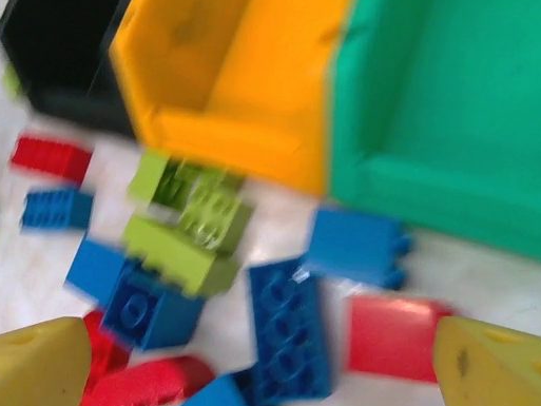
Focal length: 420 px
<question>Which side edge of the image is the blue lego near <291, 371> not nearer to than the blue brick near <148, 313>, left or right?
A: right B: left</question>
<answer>B</answer>
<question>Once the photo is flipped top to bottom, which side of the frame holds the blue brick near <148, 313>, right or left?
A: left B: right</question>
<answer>A</answer>
